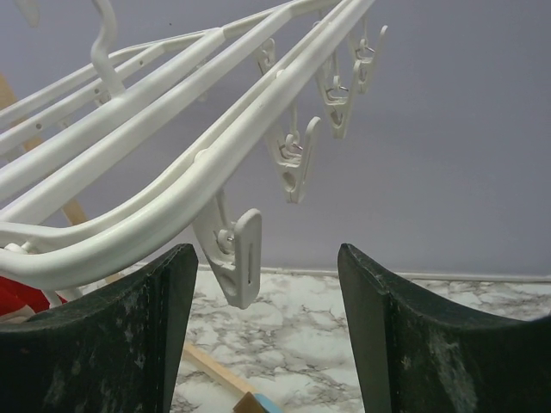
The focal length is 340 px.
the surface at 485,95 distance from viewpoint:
45.3 centimetres.
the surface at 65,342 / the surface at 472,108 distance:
53.7 centimetres.
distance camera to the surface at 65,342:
6.0 centimetres.
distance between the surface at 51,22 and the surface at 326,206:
53.4 centimetres.
